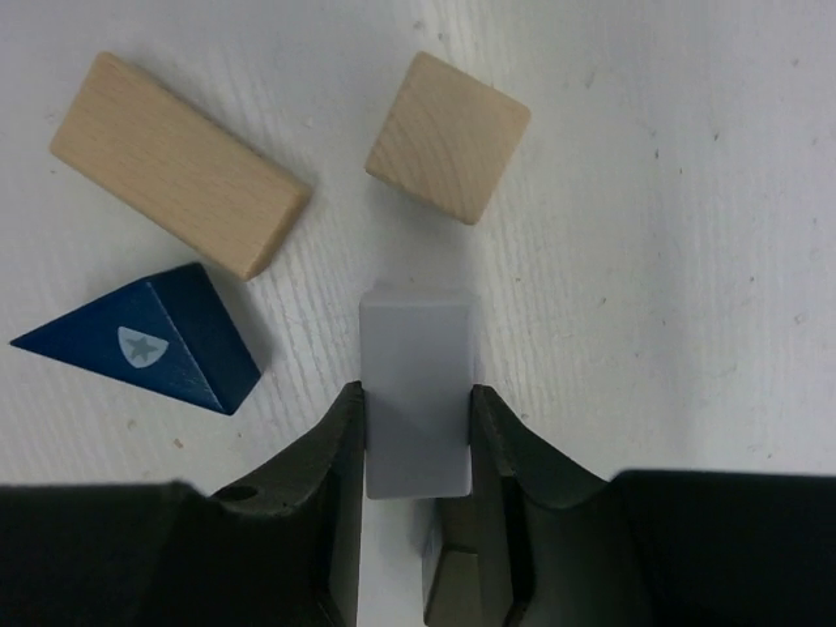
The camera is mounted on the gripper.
Output the position of the blue triangular wedge relative to the camera: x, y, z in centimetres, axes x right, y down, z forward. (-6.9, 0.5, 12.7)
